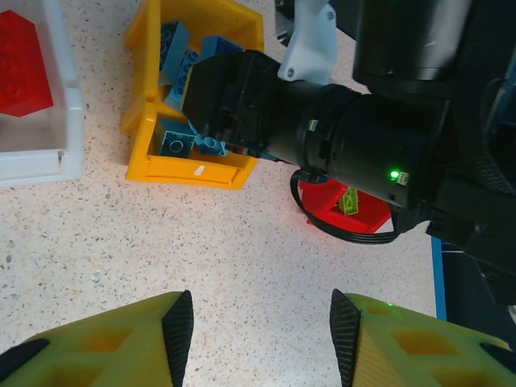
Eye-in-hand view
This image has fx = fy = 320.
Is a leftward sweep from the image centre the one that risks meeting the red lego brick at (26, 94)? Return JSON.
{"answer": "yes"}
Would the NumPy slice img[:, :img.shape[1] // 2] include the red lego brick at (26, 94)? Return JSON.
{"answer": "yes"}
